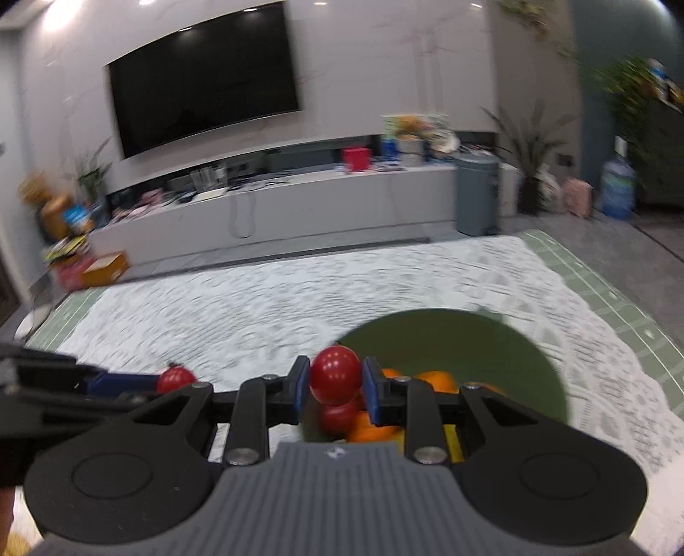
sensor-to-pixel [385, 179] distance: 164 cm
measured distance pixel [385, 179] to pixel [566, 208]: 131 cm
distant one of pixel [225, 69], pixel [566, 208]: pixel [566, 208]
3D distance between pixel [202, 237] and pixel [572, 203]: 240 cm
